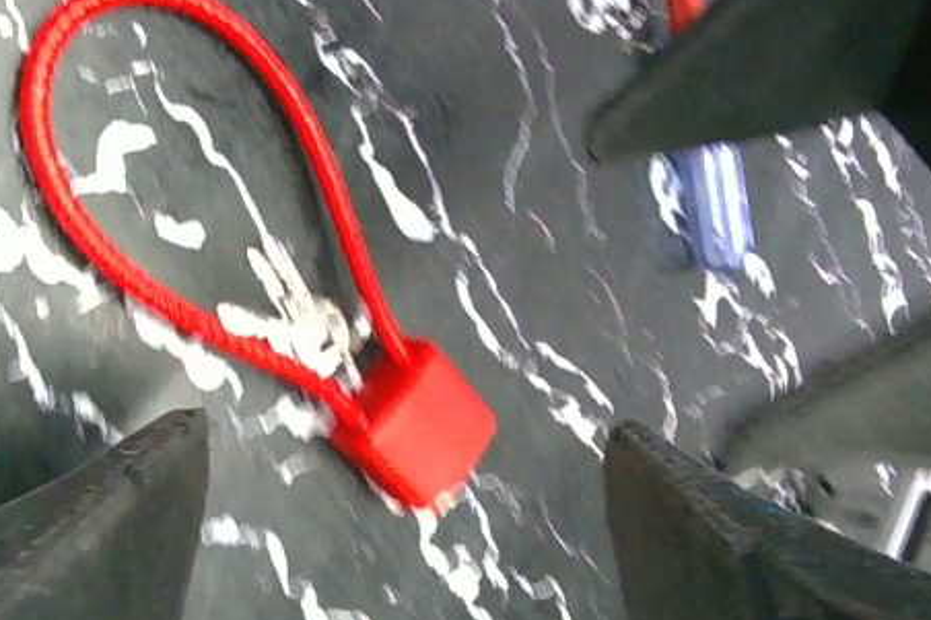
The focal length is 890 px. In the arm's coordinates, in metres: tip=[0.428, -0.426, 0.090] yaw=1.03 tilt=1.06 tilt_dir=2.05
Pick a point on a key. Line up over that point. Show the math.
Key: at (312, 330)
Where the gripper would land: (202, 398)
Error right in the image: about 0.029 m
Error up in the image: about 0.014 m
Image right, in the arm's axes = (cos(yaw), sin(yaw)) = (cos(1.03), sin(1.03)) = (0.515, 0.857)
Image up, in the arm's axes = (-sin(yaw), cos(yaw)) = (-0.857, 0.515)
Move = error right * image right + error up * image up = 0.029 * (0.515, 0.857) + 0.014 * (-0.857, 0.515) = (0.003, 0.032) m
Goal = tip + move = (0.428, -0.426) + (0.003, 0.032) = (0.431, -0.394) m
Distance to move = sqrt(0.003^2 + 0.032^2) = 0.032 m
Lined up before the move (within 0.02 m)? 0.032 >= 0.02, so no
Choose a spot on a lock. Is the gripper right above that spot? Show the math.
Lock: at (415, 421)
Where the gripper would land: (202, 398)
Error right in the image: about 0.047 m
Error up in the image: about -0.008 m
Image right, in the arm's axes = (cos(yaw), sin(yaw)) = (cos(1.03), sin(1.03)) = (0.515, 0.857)
Image up, in the arm's axes = (-sin(yaw), cos(yaw)) = (-0.857, 0.515)
Move = error right * image right + error up * image up = 0.047 * (0.515, 0.857) + (-0.008) * (-0.857, 0.515) = (0.031, 0.036) m
Goal = tip + move = (0.428, -0.426) + (0.031, 0.036) = (0.459, -0.390) m
Distance to move = sqrt(0.031^2 + 0.036^2) = 0.048 m
Lined up (within 0.02 m)? 0.048 >= 0.02, so no
